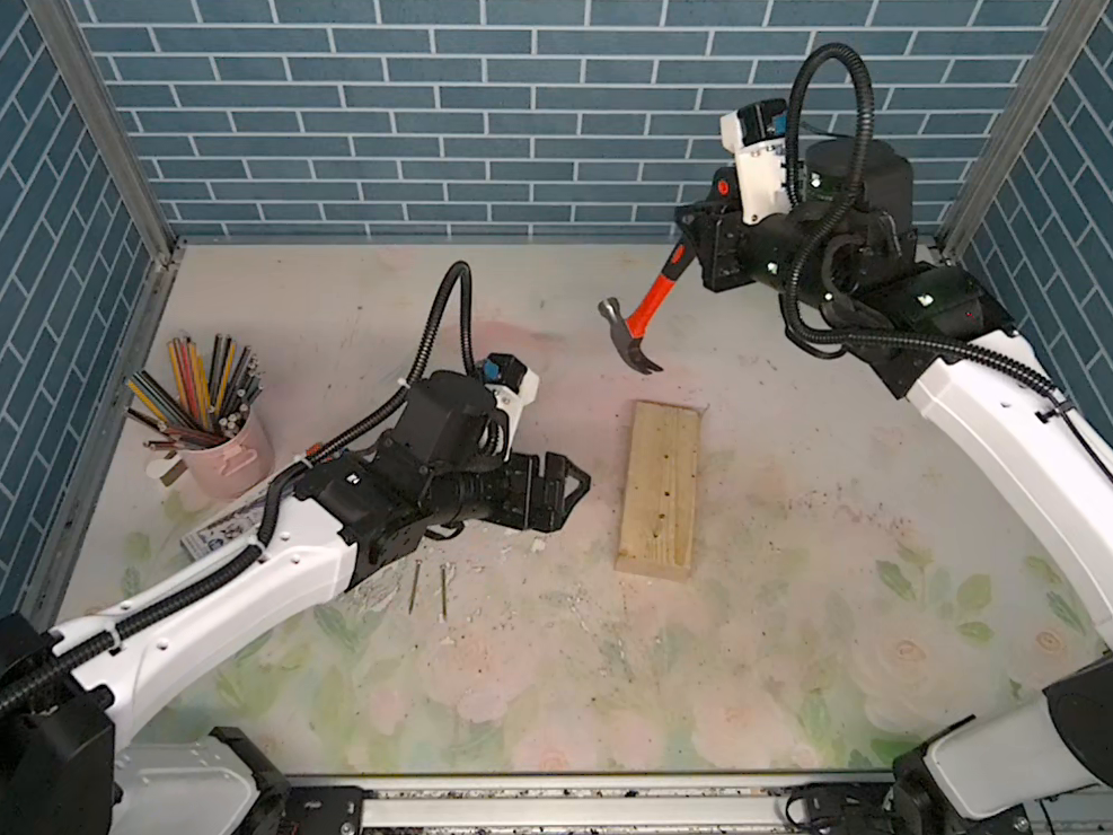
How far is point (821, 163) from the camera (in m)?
0.551
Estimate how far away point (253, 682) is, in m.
0.844
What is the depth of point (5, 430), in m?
0.896
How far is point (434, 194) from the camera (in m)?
1.206
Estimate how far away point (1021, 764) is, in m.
0.561
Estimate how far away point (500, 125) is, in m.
1.115
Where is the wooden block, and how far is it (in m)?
(656, 536), 0.898 m
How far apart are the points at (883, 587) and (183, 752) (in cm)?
70.9
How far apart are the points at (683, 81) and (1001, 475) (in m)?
0.699
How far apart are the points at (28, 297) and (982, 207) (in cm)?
126.3
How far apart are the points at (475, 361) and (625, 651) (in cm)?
36.6
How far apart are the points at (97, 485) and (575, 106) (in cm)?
75.7
